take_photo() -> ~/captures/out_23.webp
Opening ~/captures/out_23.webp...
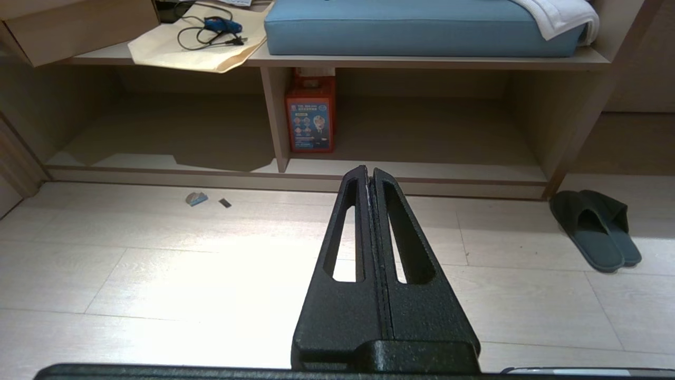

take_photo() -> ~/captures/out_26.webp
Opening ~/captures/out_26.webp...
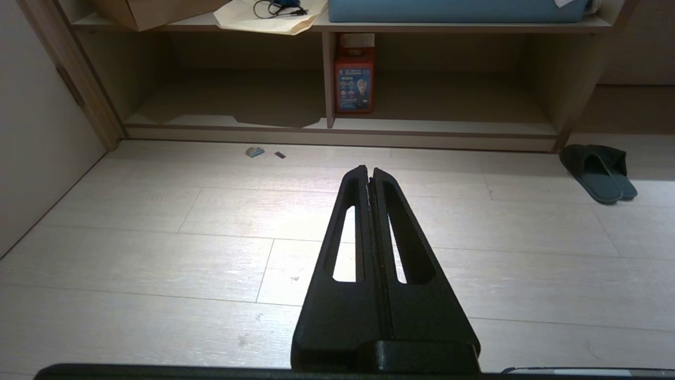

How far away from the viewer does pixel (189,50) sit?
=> 158.1cm
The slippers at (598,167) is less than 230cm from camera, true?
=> yes
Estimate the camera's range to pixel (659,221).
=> 98.3cm
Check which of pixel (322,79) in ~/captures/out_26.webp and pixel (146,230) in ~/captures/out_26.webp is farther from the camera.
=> pixel (322,79) in ~/captures/out_26.webp
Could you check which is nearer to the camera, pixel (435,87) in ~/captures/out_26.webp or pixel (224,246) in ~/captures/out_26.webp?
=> pixel (224,246) in ~/captures/out_26.webp
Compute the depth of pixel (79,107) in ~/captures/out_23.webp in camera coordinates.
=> 123.4cm
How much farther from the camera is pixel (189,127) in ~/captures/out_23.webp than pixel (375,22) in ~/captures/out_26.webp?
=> 23.8cm
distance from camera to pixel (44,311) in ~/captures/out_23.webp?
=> 81.8cm
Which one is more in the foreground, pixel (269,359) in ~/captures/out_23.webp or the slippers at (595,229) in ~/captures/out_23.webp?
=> pixel (269,359) in ~/captures/out_23.webp
